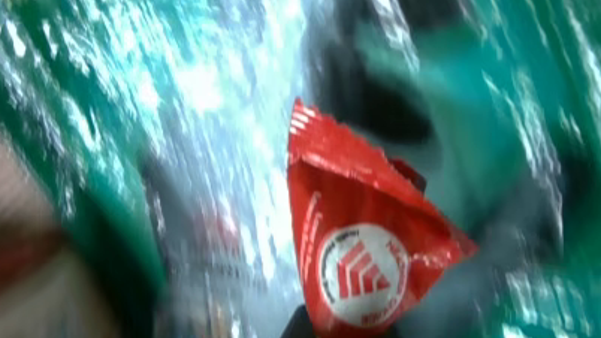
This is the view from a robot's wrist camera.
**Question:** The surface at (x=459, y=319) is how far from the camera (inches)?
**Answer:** 4.3in

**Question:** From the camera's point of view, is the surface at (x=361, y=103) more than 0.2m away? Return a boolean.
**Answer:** false

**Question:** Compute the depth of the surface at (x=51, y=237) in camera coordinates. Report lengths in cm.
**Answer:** 14.7cm

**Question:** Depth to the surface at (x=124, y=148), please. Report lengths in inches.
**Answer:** 4.9in

